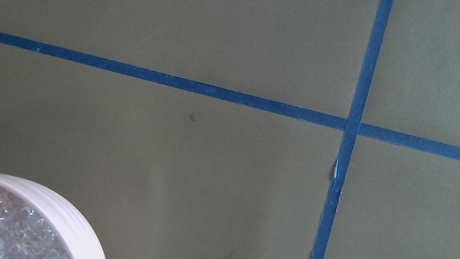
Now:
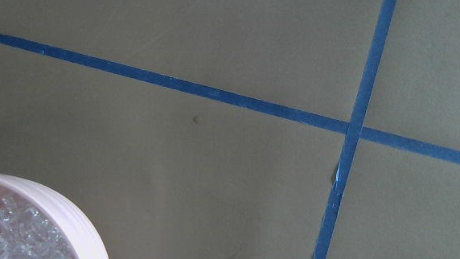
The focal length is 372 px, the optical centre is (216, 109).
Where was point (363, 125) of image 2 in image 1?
[362, 121]
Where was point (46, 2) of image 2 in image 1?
[41, 0]
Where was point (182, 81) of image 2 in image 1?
[178, 78]
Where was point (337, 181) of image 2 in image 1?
[335, 178]
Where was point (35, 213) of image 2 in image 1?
[31, 212]
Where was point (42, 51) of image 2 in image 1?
[37, 49]
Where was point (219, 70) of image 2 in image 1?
[216, 67]
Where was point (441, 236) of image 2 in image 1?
[441, 233]
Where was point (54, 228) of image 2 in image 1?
[49, 227]
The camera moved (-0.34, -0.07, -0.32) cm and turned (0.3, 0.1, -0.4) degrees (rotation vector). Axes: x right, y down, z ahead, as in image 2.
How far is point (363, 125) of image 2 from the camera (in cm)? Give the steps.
Same point in image 1: (362, 121)
Lens distortion: small
Without the rotation = (362, 121) rotated by (-0.3, -0.1, 0.4) degrees = (361, 124)
Parallax in x = 361 - 363 = -2 px, too small to triangulate
Depth by eye ≈ 30.5 cm
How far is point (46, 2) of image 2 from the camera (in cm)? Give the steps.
Same point in image 1: (41, 0)
Lens distortion: small
Without the rotation = (41, 0) rotated by (-0.3, -0.1, 0.4) degrees = (41, 1)
Parallax in x = 41 - 46 = -5 px, too small to triangulate
Depth by eye ≈ 35.2 cm
